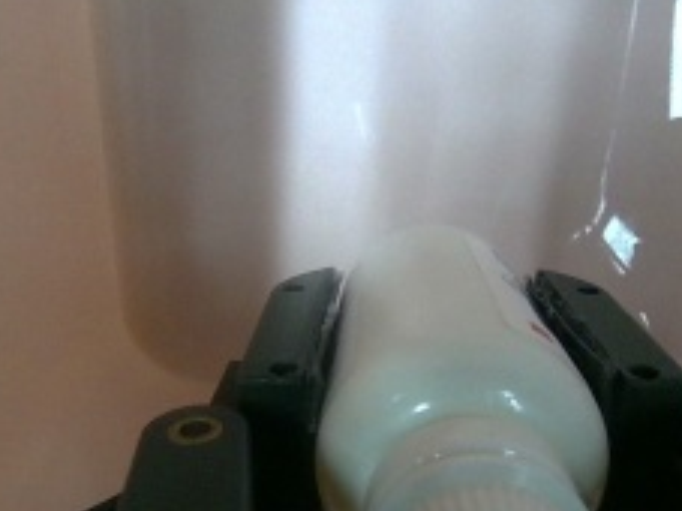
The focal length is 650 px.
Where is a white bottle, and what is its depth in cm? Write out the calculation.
Position in the image: (461, 443)
Edges: (318, 448), (604, 440)
Size in the image = sqrt((604 - 318)^2 + (448 - 440)^2) = 286 px
Actual size ≈ 3.2 cm
Depth = focal length * actual size / size in the image = 650 * 3.2 / 286 = 7.3 cm
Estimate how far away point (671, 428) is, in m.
0.08
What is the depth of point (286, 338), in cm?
8.8
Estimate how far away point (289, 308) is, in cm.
9.6
